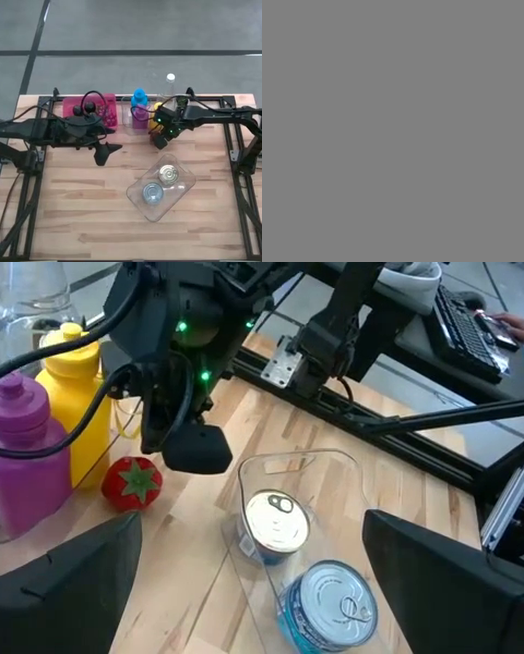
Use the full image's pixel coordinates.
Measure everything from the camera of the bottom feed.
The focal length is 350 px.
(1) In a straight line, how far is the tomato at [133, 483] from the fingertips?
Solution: I'd put it at 29.8 centimetres.
